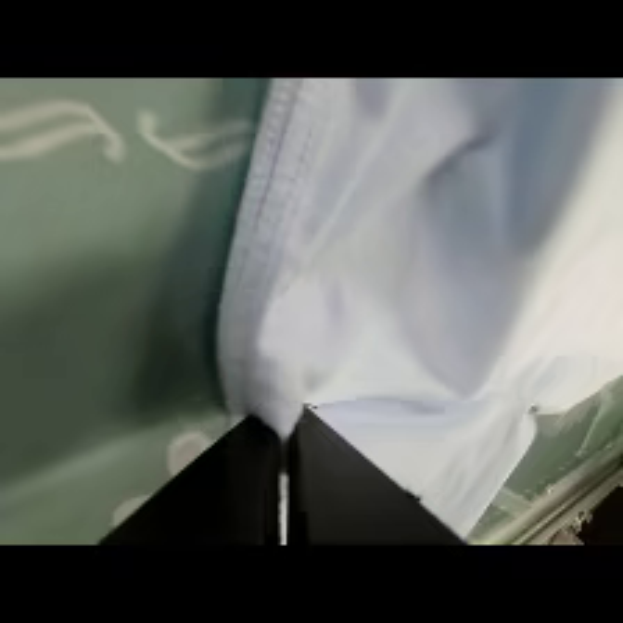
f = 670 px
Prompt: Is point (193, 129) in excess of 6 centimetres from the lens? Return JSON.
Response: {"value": true}

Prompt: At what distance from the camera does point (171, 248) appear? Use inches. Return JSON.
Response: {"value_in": 4.9}

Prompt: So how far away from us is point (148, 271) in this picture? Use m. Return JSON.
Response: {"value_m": 0.124}

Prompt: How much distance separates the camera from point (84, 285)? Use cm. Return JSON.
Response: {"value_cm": 11.7}

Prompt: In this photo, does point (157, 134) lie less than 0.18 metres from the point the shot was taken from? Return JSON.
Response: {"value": true}

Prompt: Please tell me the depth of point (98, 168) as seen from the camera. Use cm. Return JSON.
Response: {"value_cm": 10.6}

